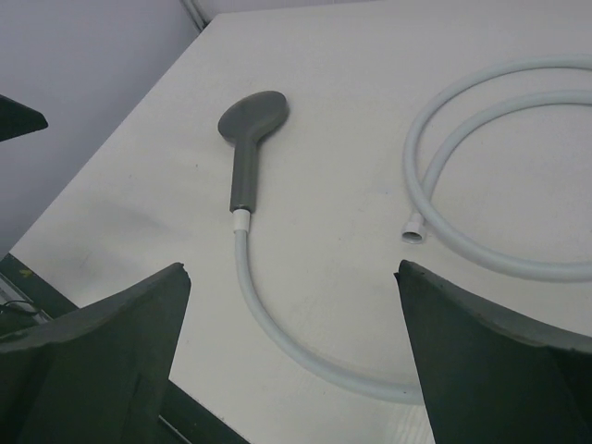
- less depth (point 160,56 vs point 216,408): Point 216,408.
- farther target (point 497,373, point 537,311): Point 537,311.
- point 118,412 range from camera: 90 mm.
